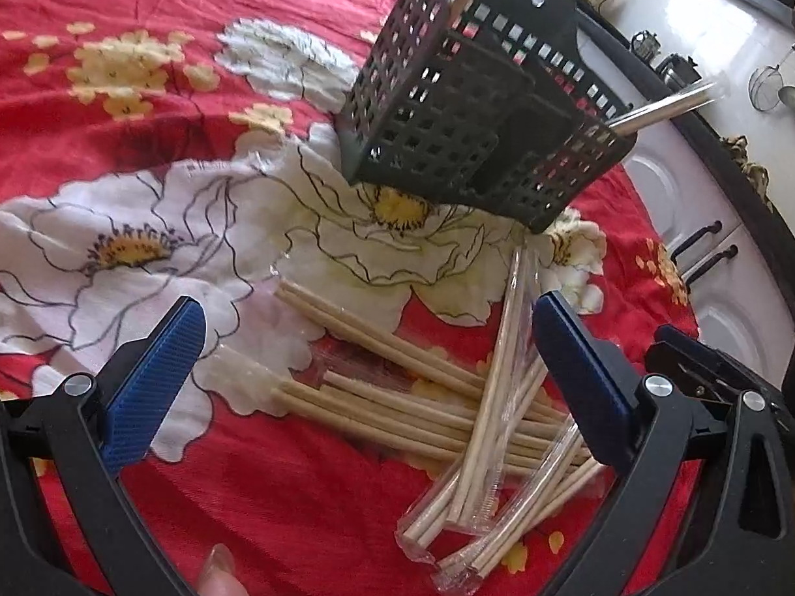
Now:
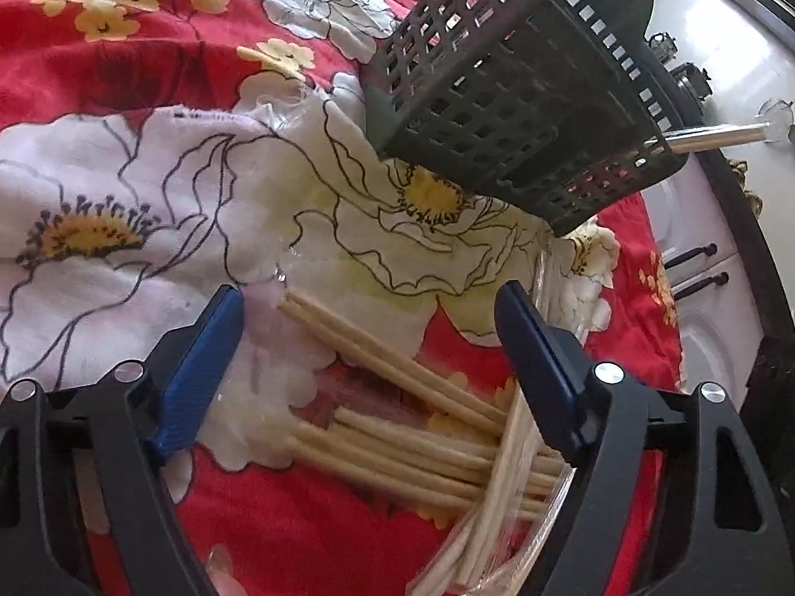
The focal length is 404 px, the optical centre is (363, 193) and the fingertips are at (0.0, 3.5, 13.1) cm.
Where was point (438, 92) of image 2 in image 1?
[385, 125]
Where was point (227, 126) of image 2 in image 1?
[226, 171]
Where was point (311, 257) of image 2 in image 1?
[301, 261]
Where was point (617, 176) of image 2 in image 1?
[574, 168]
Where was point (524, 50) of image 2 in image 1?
[447, 77]
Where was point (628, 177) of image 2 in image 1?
[585, 167]
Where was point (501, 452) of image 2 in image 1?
[481, 413]
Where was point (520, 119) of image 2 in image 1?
[462, 134]
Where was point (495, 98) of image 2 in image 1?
[435, 120]
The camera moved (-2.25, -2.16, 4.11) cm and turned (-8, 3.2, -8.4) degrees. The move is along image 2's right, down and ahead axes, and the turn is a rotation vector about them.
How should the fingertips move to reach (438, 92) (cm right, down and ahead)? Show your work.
Match in image 1: (385, 125)
Lens distortion: small
Corrected for the turn = (385, 125) rotated by (8, -3.2, 8.4) degrees = (377, 68)
Disparity in x = 377 - 438 = -61 px
Pixels from centre = 377 - 363 = 14 px
Depth = (focal length * move right - pixels from centre * move ahead) / disparity = (404 * (-2.25) - 14 * 4.11) / (-61) = (-909 - 57.54) / (-61) = -966.54 / (-61) = 15.8 cm
Right of the camera: about 3.1 cm
Down from the camera: about -4.1 cm
From the fingertips = (right, down, depth) - fingertips = (3.1, -4.1, 15.8) - (0.0, 3.5, 13.1) = (3.1, -7.6, 2.7) cm
Would the fingertips close on that exact spot? no
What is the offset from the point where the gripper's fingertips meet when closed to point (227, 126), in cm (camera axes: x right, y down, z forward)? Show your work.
Match in image 1: (226, 171)
Lens distortion: small
Corrected for the turn = (226, 171) rotated by (8, -3.2, 8.4) degrees = (206, 90)
Disparity in y = 90 - 126 = -36 px
Pixels from centre = 90 - 193 = -103 px
Depth = (focal length * move down - pixels from centre * move ahead) / disparity = (404 * (-2.16) - (-103) * 4.11) / (-36) = (-872.64 - (-423.33)) / (-36) = -449.31 / (-36) = 12.5 cm
Right of the camera: about -4.4 cm
Down from the camera: about -2.2 cm
From the fingertips = (right, down, depth) - fingertips = (-4.4, -2.2, 12.5) - (0.0, 3.5, 13.1) = (-4.4, -5.7, -0.6) cm
Would the fingertips close on that exact spot? no
